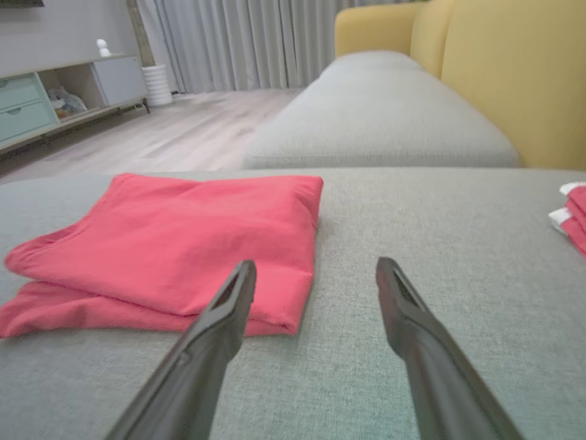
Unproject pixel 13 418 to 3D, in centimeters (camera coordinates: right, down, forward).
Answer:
(-15.2, 10.7, 15.5)

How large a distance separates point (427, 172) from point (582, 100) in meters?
0.297

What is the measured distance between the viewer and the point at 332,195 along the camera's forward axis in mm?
316

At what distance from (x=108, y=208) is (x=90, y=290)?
101 mm

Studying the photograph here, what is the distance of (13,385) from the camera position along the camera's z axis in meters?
0.171

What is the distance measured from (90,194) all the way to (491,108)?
844 millimetres

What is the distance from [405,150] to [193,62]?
146.12 inches

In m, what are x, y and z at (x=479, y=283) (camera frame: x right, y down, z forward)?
(0.125, 0.043, 0.191)

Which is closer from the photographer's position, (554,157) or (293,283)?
(293,283)

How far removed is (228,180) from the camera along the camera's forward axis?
0.909 ft

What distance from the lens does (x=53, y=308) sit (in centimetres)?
19.6

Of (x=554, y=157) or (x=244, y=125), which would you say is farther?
(x=244, y=125)

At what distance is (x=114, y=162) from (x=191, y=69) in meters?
2.325

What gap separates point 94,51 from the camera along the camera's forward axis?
2.656m

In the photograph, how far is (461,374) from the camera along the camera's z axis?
58 mm

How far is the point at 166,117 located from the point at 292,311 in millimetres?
2836

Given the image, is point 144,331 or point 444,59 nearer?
point 144,331

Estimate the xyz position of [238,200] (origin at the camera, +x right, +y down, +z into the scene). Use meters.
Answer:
(-0.043, -0.015, 0.245)

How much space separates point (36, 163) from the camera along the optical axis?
1.912 meters

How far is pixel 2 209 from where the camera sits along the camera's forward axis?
394 mm

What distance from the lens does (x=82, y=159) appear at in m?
1.869

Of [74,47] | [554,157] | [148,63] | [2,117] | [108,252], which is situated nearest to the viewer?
[108,252]

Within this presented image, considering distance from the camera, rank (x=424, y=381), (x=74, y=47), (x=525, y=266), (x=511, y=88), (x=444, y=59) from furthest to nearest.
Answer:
1. (x=74, y=47)
2. (x=444, y=59)
3. (x=511, y=88)
4. (x=525, y=266)
5. (x=424, y=381)
